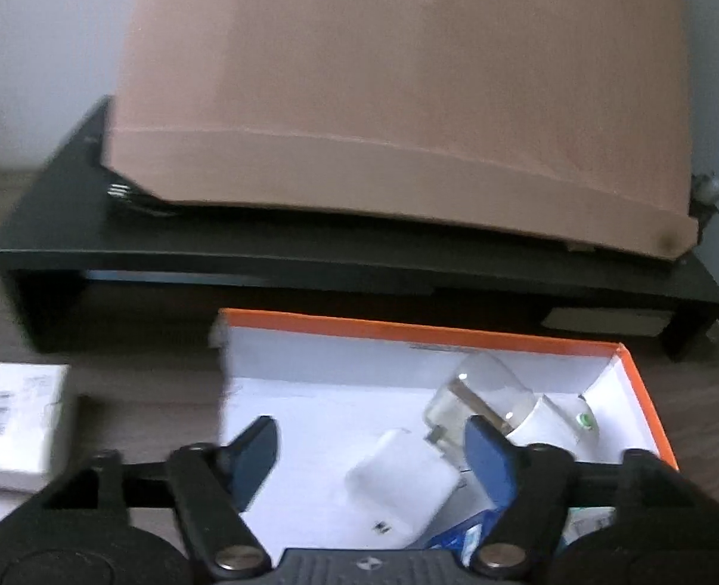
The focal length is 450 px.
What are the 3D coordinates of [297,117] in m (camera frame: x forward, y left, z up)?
(0.203, 0.030, 0.085)

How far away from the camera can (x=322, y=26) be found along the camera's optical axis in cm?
19.7

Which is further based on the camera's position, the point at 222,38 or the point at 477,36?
the point at 477,36

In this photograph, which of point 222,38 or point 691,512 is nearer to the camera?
point 691,512

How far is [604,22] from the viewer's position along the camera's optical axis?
0.750ft

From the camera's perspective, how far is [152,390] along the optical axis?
21.0cm

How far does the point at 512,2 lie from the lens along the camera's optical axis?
0.702 feet

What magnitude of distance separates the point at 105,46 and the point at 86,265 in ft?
0.767

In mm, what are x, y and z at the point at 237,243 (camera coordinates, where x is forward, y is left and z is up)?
(189, 53, 22)

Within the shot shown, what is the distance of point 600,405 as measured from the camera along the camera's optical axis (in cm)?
24.3

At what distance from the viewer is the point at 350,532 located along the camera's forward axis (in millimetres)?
178

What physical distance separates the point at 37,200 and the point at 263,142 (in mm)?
127

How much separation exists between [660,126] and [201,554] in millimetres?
353

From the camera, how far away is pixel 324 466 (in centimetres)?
19.9

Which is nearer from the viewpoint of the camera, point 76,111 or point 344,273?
point 344,273

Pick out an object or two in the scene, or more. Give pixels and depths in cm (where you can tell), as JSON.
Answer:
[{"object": "orange-rimmed white box", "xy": [628, 407], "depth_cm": 22.1}, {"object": "tilted wooden board", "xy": [405, 71], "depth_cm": 21.0}, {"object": "white charger cube", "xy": [405, 483], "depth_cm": 17.5}, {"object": "black monitor riser", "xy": [351, 262], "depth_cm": 19.5}, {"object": "clear cap", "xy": [518, 411]}]

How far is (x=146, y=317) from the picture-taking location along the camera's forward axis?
0.797 ft

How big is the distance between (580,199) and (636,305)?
8.0cm
